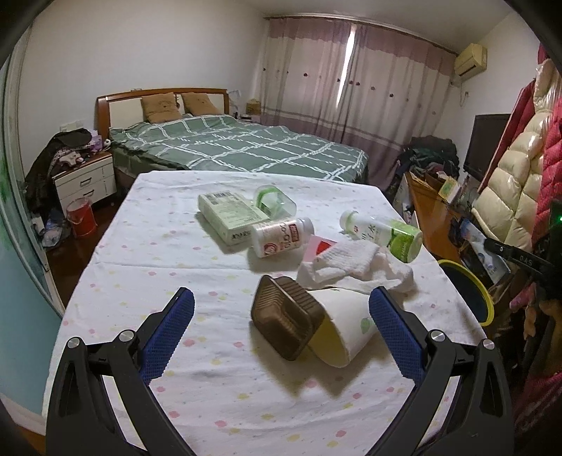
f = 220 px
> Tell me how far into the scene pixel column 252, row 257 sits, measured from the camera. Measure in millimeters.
around 303 millimeters
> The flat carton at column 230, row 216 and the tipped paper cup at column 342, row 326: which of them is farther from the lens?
the flat carton
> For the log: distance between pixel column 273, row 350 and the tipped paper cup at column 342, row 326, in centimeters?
around 7.7 centimeters
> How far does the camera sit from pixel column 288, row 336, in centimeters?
around 17.8 centimeters
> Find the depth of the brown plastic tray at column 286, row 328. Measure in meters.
around 0.179 meters
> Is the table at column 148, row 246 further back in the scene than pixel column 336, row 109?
no
